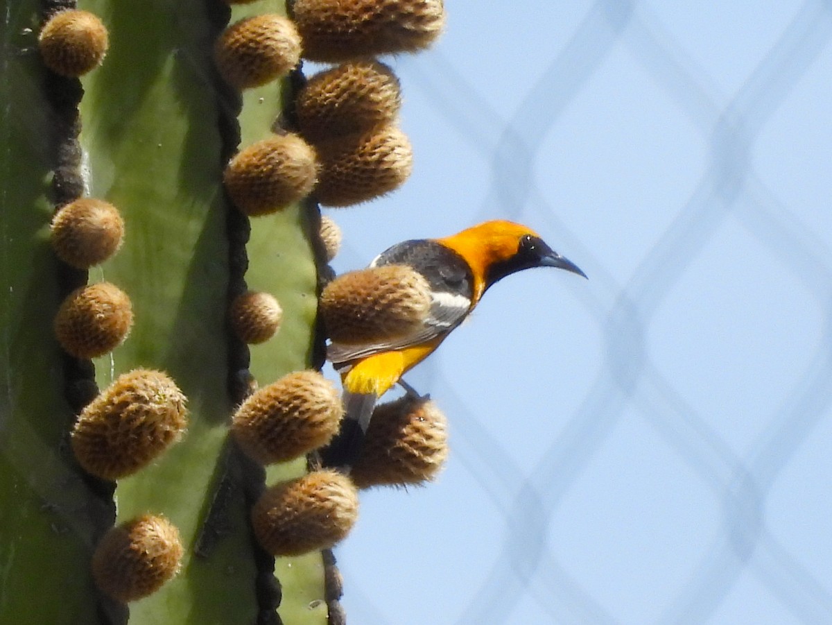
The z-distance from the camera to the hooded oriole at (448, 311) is 0.699 m.
